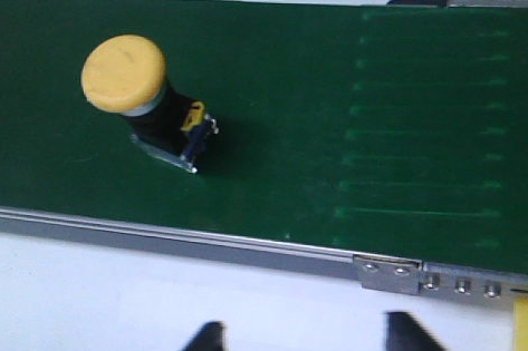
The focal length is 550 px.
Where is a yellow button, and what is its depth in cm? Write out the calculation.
Location: (124, 69)
Edges: (82, 73), (164, 73)
Size in pixels = 164 - 82 = 82 px
Physical size ≈ 3.7 cm
Depth = focal length × physical size / size in pixels = 550 × 3.7 / 82 = 24.8 cm
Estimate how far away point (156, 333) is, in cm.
34.8
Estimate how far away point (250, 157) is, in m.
0.300
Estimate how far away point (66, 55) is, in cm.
34.4
